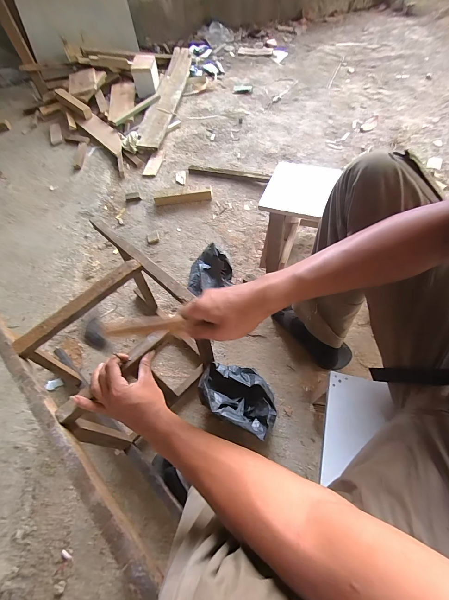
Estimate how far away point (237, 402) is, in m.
0.639
